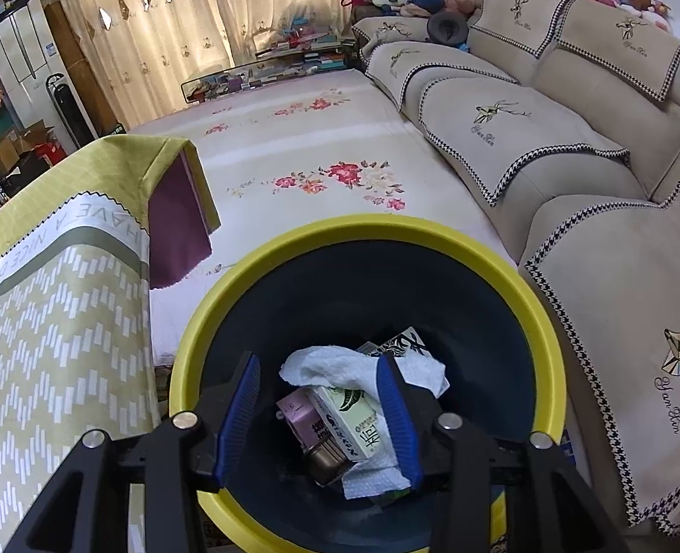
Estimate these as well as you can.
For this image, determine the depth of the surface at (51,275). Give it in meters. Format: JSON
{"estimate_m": 0.167}

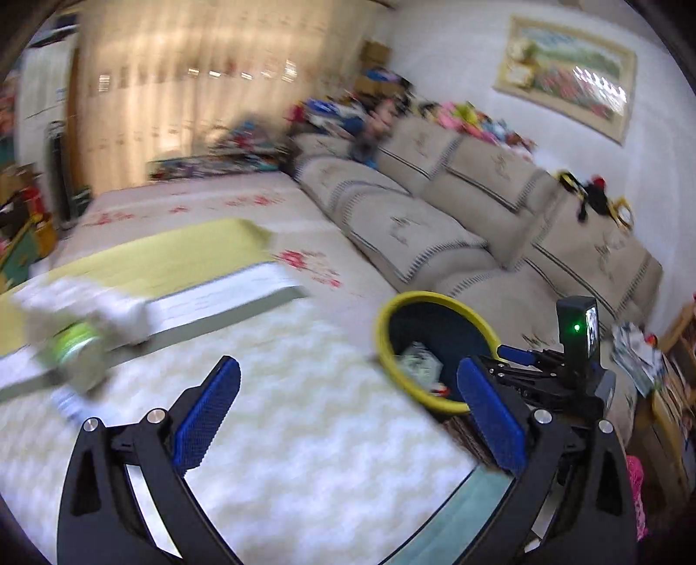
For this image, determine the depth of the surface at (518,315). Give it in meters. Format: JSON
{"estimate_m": 0.814}

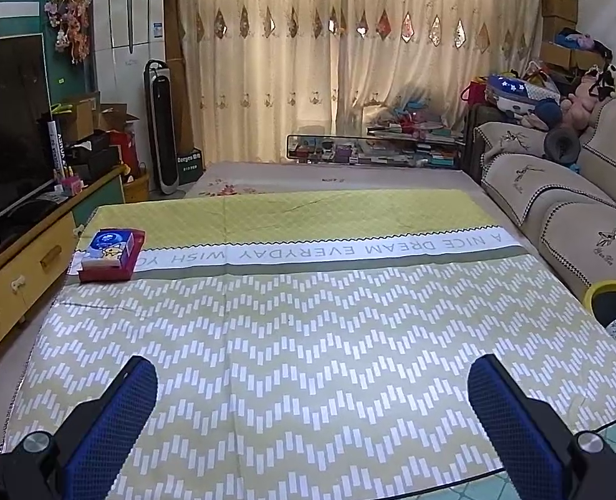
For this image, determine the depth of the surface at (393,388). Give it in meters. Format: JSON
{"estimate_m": 0.292}

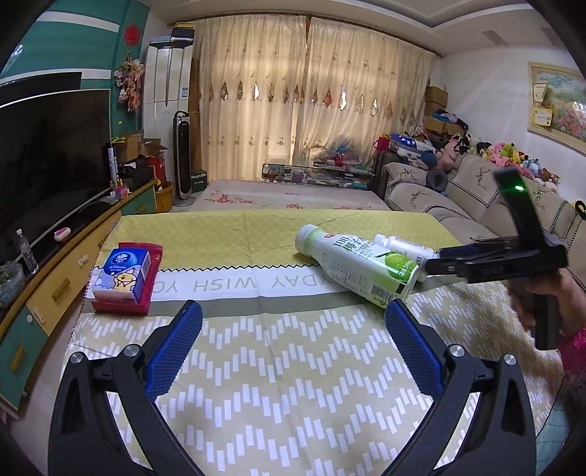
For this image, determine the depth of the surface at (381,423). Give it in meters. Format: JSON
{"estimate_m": 0.116}

